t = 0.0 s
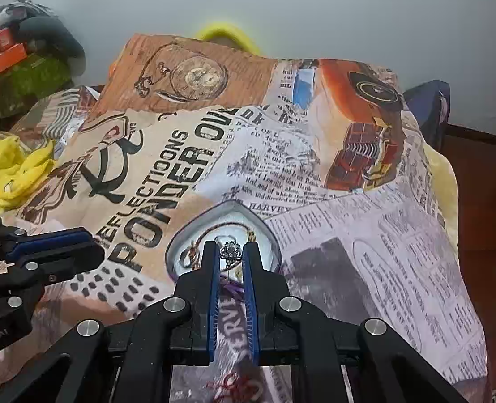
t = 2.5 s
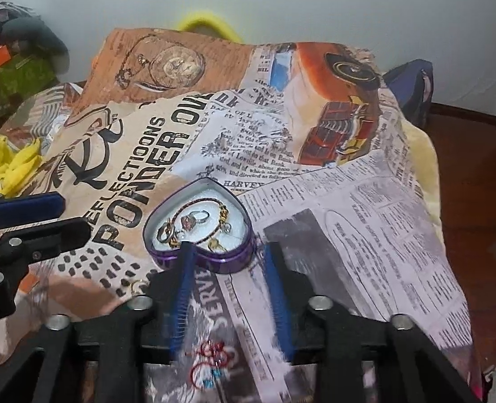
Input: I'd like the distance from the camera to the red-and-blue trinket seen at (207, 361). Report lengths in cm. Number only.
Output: 18.6
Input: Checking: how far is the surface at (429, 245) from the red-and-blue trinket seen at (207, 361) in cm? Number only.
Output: 24.7
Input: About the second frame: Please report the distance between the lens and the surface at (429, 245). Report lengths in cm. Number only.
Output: 25.2
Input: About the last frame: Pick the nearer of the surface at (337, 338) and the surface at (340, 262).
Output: surface at (337, 338)
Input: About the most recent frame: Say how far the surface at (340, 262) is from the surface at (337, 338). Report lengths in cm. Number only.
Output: 18.8
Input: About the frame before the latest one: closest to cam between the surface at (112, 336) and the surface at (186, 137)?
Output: surface at (112, 336)
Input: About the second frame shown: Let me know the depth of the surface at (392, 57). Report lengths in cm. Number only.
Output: 121.7
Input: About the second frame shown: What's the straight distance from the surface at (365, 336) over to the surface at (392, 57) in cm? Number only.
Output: 160.6
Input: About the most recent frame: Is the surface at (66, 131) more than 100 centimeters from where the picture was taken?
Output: No.
